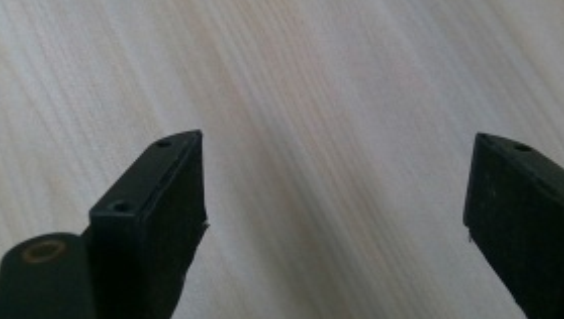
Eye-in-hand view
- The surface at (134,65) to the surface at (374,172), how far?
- 3.5 inches.
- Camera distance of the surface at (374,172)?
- 5.8 inches.
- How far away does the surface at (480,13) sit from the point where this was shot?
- 5.9 inches.
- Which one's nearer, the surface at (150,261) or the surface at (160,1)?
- The surface at (150,261).
